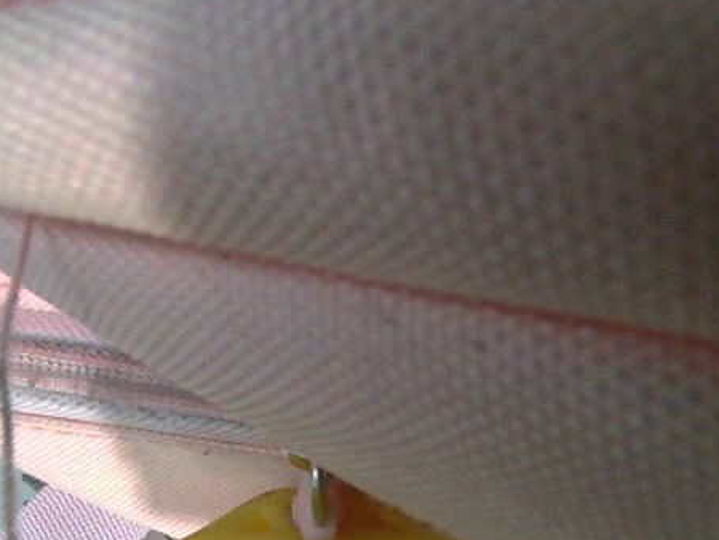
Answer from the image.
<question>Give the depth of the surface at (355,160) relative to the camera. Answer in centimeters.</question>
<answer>4.8 cm</answer>
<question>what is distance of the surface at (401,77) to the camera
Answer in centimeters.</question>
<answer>4.6 cm</answer>
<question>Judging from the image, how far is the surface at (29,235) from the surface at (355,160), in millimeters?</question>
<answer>40 mm</answer>
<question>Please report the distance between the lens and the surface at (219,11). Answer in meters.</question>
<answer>0.048 m</answer>
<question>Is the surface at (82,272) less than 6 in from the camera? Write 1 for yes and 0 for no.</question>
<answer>1</answer>
